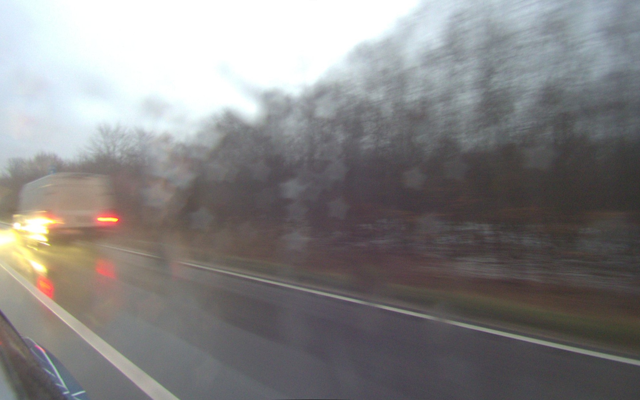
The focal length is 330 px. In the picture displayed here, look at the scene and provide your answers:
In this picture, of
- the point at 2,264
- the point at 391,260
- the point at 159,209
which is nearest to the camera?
the point at 2,264

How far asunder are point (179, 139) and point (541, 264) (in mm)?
35986

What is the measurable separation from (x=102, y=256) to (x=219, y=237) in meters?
8.22

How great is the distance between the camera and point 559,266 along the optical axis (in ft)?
42.7

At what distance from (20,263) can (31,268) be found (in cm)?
131

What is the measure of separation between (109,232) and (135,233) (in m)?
0.73

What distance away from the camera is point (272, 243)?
15862mm

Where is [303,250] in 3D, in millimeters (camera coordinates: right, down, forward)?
(-470, 2047, 13563)

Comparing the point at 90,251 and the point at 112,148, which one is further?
the point at 112,148

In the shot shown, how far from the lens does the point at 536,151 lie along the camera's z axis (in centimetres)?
967

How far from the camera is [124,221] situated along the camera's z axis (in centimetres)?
1068

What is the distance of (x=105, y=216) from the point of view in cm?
1030

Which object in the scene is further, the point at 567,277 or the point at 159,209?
the point at 159,209

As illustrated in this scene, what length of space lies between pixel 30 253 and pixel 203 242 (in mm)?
9004

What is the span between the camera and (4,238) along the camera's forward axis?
17466 mm

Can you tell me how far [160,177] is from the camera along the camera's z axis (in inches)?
1416

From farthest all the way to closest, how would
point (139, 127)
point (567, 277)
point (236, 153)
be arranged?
point (139, 127)
point (236, 153)
point (567, 277)

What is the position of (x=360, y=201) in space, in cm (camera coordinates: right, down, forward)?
(190, 12, 1376)

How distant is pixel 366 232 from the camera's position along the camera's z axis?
533 inches

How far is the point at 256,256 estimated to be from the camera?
1721cm

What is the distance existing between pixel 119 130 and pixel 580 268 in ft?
148

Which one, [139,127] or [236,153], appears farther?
[139,127]

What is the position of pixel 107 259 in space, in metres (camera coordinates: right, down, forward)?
(-6.34, 1.80, 10.16)
